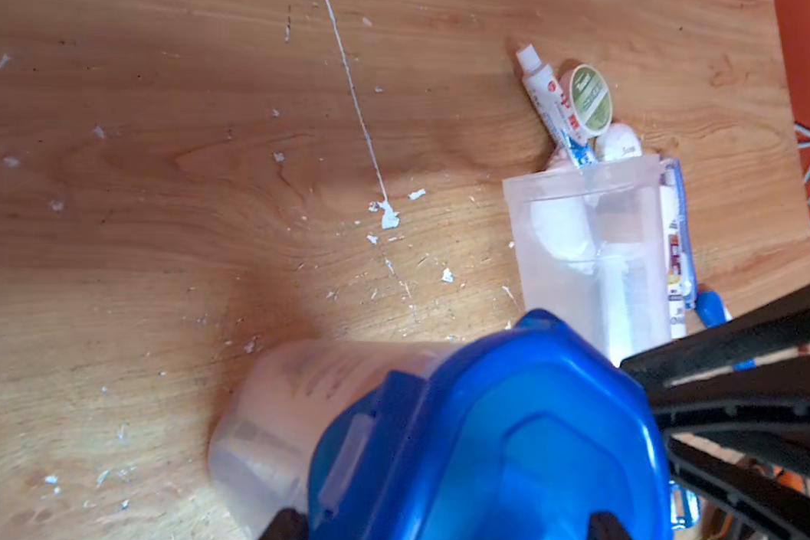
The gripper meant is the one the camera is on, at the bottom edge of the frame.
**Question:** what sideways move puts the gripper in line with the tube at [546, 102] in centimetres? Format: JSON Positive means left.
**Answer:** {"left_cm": -5.4}

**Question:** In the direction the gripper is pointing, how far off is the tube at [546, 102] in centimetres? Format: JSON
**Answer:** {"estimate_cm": 25.3}

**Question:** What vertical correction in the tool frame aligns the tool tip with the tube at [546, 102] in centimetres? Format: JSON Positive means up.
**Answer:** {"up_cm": 2.0}

